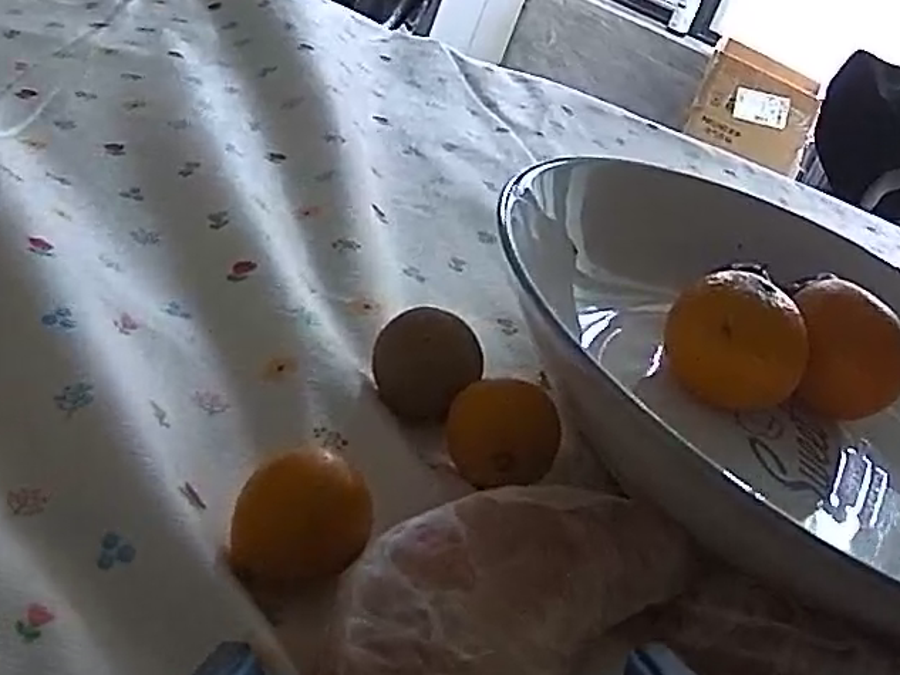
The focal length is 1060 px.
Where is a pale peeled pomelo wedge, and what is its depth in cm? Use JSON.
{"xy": [462, 645], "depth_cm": 17.0}
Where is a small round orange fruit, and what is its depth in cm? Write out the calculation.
Location: (302, 509)
Edge pixels: (240, 580), (353, 467)
Size in pixels = √((353 − 240)² + (580 − 467)²) = 160 px
Physical size ≈ 2.9 cm
Depth = focal length × physical size / size in pixels = 1060 × 2.9 / 160 = 19.2 cm
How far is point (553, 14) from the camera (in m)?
2.693
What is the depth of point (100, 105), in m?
0.324
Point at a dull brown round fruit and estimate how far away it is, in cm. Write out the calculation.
Location: (427, 360)
Edge pixels: (386, 404), (461, 320)
Size in pixels = √((461 − 386)² + (404 − 320)²) = 113 px
Physical size ≈ 2.6 cm
Depth = focal length × physical size / size in pixels = 1060 × 2.6 / 113 = 24.4 cm
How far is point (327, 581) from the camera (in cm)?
18.9
